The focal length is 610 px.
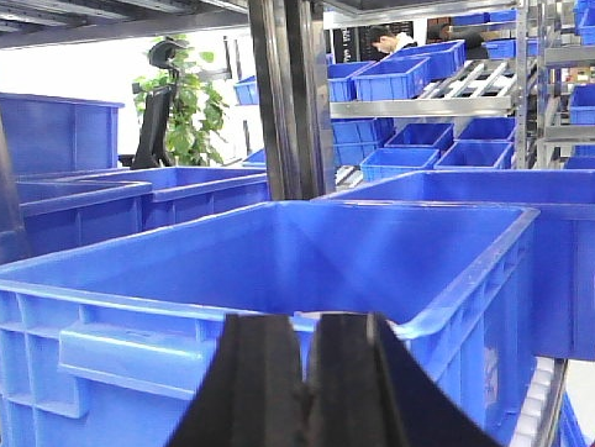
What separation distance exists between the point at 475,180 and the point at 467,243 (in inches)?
18.97

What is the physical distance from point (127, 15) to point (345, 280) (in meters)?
0.737

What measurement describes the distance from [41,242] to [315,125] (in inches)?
18.57

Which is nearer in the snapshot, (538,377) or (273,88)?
(538,377)

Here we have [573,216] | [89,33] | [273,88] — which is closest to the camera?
[573,216]

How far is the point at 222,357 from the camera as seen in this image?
103 millimetres

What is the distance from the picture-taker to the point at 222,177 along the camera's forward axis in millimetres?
1307

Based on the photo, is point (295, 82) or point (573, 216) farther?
point (295, 82)

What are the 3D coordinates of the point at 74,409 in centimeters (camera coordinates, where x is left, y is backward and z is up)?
(13.5, -38.0, -11.3)

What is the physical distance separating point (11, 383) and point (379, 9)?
0.839 m

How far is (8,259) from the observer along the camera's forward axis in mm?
516

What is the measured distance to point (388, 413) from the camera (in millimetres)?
88

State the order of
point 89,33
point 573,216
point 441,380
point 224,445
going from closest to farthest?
point 224,445, point 441,380, point 573,216, point 89,33

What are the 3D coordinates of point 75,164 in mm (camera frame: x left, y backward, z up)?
(472, -1306, 125)

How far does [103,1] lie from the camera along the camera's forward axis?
1.081m

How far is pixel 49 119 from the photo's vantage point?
1.239 metres

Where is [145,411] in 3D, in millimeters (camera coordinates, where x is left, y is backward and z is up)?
(86, -355, -107)

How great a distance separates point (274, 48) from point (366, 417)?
919 millimetres

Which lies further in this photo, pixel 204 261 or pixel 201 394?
pixel 204 261

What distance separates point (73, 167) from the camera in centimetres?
130.3

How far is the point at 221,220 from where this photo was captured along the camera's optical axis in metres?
0.657

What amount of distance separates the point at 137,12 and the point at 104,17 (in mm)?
73

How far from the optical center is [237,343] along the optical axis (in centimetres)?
10.7
